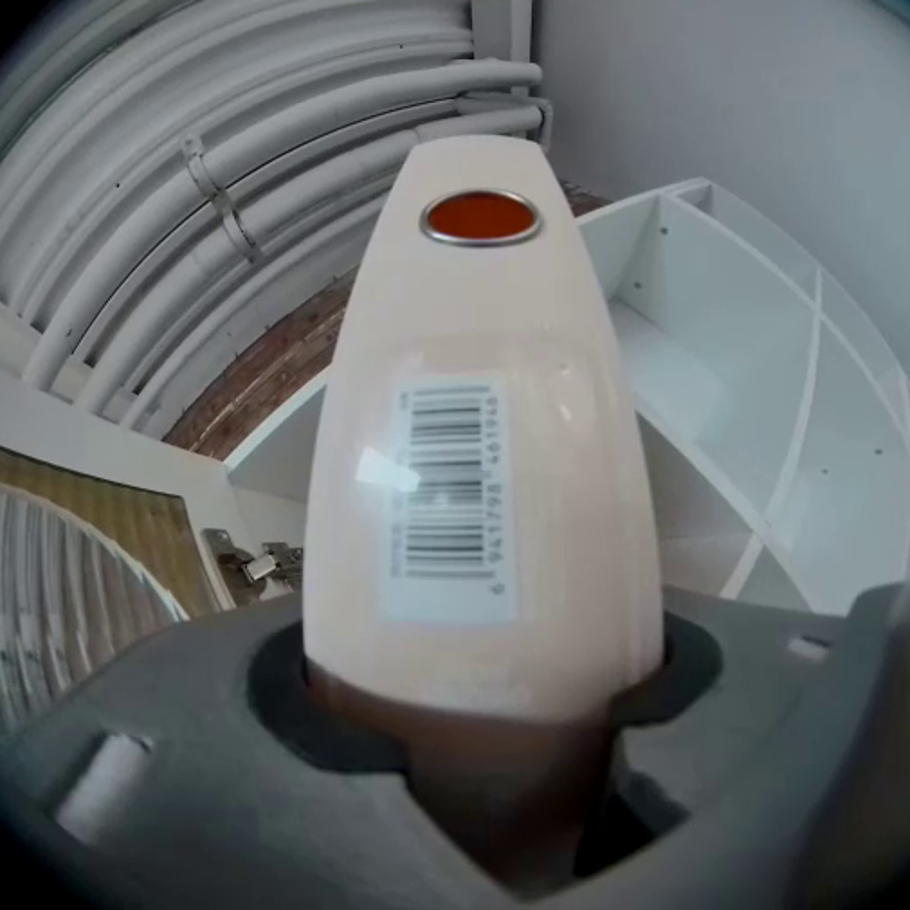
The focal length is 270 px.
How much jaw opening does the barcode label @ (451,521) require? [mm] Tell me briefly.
The breadth of the barcode label @ (451,521) is about 33 millimeters.
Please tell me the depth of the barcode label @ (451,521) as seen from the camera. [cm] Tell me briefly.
The z-distance from the camera to the barcode label @ (451,521) is 6.9 centimeters.
